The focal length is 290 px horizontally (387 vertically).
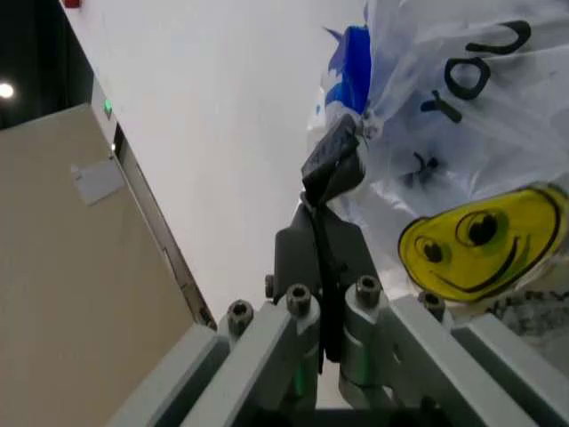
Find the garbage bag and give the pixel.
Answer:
[480,235]

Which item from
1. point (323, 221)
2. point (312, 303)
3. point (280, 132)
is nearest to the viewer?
point (312, 303)

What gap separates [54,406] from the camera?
5.015 feet

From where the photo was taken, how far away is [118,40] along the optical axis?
0.737 m

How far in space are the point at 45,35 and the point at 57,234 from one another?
7.770ft

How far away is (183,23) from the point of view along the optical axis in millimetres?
584

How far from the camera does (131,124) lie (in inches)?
32.81

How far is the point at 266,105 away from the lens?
51.8 cm

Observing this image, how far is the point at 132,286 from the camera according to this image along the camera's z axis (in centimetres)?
184.9

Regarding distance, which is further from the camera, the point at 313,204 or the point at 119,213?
the point at 119,213

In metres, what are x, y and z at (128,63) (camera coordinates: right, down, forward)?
(-0.401, -0.294, 0.744)

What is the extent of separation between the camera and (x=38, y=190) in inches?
67.01

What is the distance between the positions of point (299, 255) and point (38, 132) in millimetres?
2283

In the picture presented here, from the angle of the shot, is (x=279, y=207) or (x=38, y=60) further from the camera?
(x=38, y=60)

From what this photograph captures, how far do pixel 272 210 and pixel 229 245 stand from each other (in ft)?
0.595

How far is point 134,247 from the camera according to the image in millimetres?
1910

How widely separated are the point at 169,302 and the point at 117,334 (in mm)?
328

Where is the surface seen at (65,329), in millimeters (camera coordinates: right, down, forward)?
(-1236, 492, 1621)
